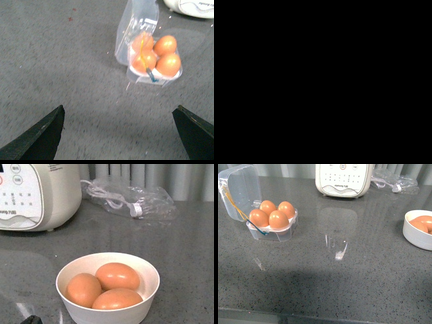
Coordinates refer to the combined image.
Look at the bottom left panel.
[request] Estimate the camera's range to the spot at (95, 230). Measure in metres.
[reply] approximately 0.550 m
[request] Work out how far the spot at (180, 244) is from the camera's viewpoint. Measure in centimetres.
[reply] approximately 48.1 cm
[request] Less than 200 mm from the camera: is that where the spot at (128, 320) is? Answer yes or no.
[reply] no
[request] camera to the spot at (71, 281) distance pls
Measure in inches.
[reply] approximately 12.2 in
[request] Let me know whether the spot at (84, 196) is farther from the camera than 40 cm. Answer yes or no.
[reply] yes
